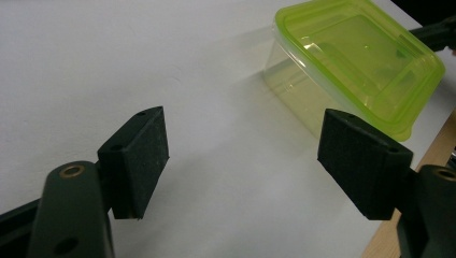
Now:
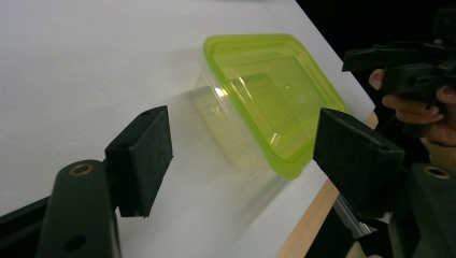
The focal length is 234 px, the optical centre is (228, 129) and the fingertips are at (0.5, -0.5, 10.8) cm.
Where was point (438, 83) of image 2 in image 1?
out of view
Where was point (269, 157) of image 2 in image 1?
[371, 119]
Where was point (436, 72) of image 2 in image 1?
out of view
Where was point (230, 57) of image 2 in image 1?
[303, 27]
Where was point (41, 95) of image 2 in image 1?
[125, 84]
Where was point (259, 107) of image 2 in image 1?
[342, 70]
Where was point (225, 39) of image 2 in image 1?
[294, 9]
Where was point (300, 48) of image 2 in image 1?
[366, 4]
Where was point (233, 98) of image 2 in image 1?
[317, 64]
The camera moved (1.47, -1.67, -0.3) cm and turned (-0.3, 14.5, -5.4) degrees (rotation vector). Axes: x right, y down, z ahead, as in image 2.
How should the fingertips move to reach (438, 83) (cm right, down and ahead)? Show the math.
Match in image 1: out of view, so can't triangulate
Depth ≈ 22.3 cm
Right of the camera ≈ 20.2 cm
Down from the camera ≈ -4.4 cm
Offset = (right, down, depth) − fingertips = (20.2, -4.4, 22.3) − (0.5, -0.5, 10.8) = (19.7, -3.9, 11.5) cm
Between the fingers? no
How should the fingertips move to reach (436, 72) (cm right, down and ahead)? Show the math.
Match in image 1: out of view, so can't triangulate
Depth ≈ 21.7 cm
Right of the camera ≈ 19.5 cm
Down from the camera ≈ -5.3 cm
Offset = (right, down, depth) − fingertips = (19.5, -5.3, 21.7) − (0.5, -0.5, 10.8) = (19.0, -4.8, 10.9) cm
Between the fingers? no
